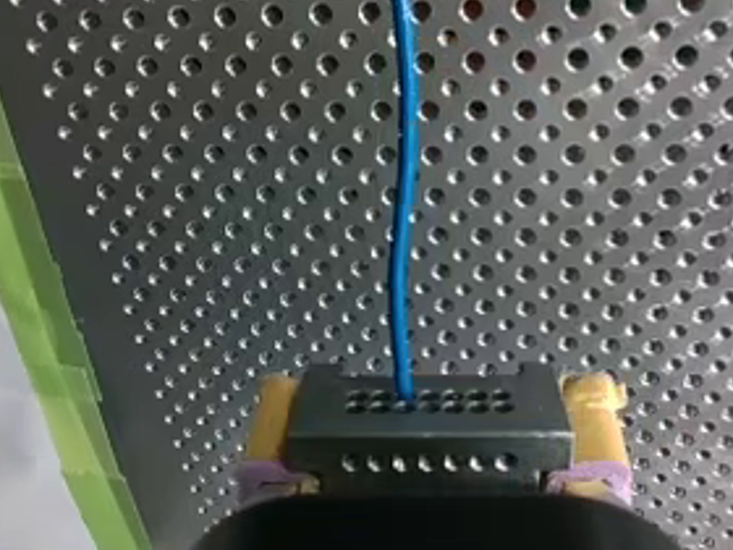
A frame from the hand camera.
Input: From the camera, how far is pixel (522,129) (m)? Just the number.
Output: 0.32
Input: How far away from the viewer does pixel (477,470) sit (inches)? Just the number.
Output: 4
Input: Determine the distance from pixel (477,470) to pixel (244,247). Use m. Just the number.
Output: 0.29
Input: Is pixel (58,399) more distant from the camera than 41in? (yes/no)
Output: No.
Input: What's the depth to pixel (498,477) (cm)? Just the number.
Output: 11
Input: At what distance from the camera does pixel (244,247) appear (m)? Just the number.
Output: 0.39
